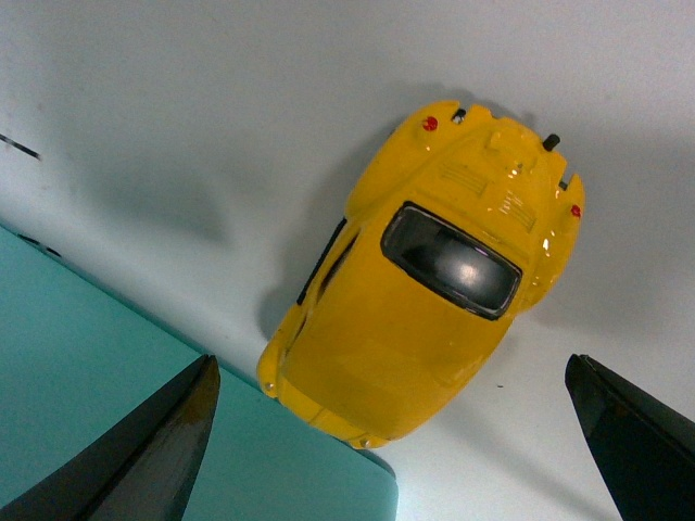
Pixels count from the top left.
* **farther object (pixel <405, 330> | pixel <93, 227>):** Pixel <93, 227>.
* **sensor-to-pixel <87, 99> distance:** 12.2 centimeters.
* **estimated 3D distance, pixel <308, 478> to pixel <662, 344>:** 11.1 centimeters.
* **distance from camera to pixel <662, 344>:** 10.7 centimeters.
